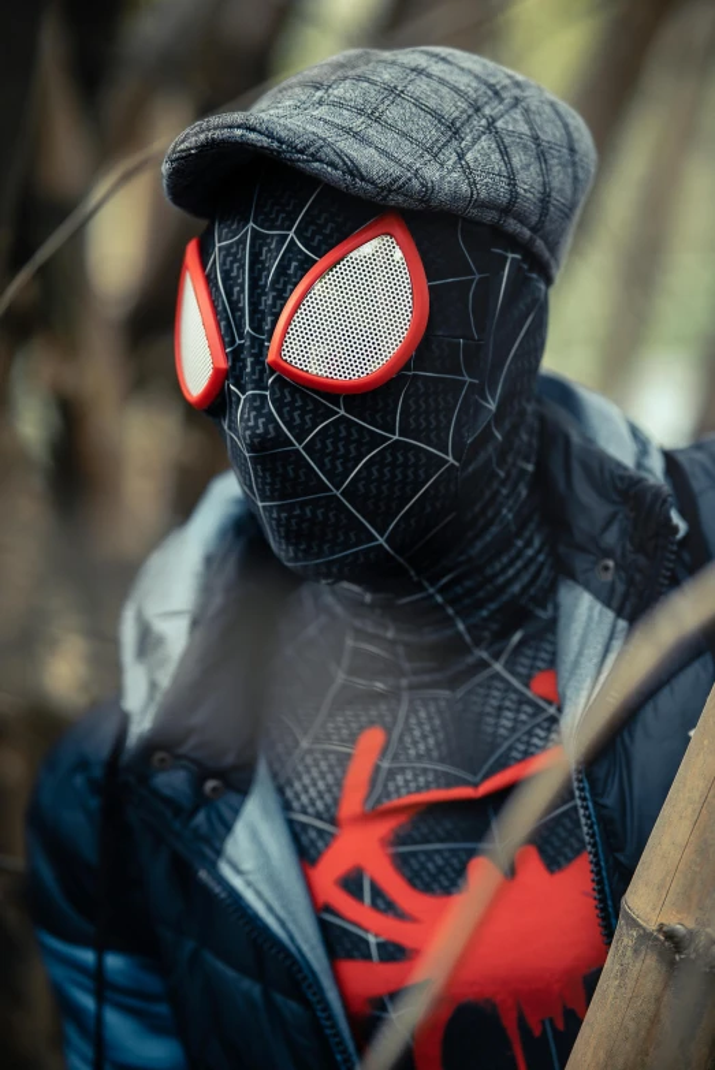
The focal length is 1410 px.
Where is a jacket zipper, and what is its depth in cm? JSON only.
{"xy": [587, 805], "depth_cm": 70.4}
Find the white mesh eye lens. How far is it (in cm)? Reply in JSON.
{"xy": [354, 312], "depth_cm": 69.4}
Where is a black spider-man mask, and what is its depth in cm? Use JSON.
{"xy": [388, 431], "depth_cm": 72.1}
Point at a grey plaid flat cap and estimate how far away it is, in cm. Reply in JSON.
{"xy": [409, 142], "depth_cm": 68.4}
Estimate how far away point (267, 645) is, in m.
0.87
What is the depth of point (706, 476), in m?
0.78
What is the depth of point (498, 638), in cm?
78.7
